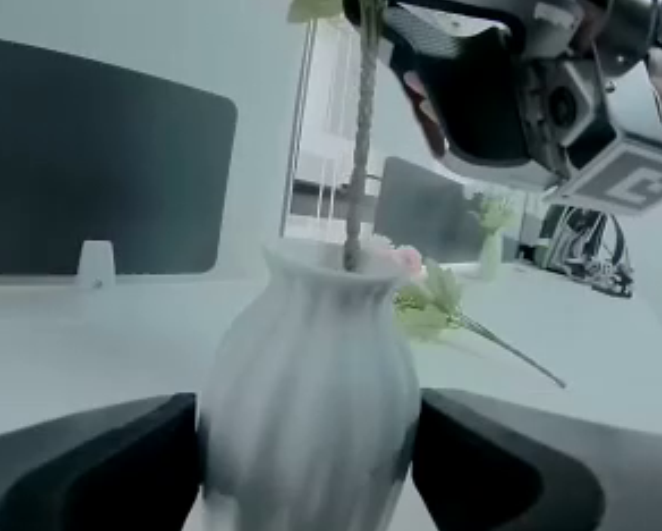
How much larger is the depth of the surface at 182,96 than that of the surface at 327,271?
28.5 cm
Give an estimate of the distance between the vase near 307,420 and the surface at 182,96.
40.8 cm
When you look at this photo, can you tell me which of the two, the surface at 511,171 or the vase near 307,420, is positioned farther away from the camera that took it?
The surface at 511,171
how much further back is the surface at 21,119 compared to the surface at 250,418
16.9 cm
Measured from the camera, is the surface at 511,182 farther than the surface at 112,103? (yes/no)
No
